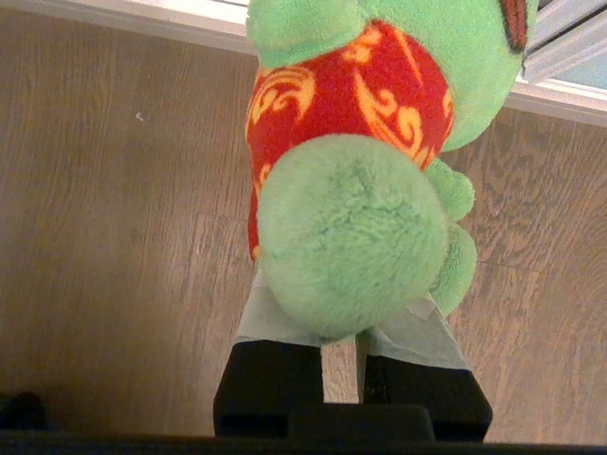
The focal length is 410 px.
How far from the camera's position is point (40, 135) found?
1.792 feet

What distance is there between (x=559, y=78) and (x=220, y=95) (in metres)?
0.426

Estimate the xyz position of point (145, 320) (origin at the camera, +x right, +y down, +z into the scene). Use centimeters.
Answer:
(-22.4, 13.3, 57.4)

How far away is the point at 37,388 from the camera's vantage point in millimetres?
568

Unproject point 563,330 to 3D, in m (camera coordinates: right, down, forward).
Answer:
(0.396, 0.158, 0.628)

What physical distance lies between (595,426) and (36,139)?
0.927 meters

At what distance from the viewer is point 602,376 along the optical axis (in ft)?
2.084

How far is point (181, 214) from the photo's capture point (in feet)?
1.863

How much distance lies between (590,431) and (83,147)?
86.4cm

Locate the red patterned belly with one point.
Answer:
(324,105)

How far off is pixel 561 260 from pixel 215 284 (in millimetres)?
517

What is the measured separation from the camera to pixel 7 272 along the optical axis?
55.5 centimetres

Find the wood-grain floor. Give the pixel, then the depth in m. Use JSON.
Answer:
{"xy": [43, 220], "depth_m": 0.554}

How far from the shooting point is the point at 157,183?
56.2 cm

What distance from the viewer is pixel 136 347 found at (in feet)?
1.888

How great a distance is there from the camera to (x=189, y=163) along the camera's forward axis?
22.20 inches
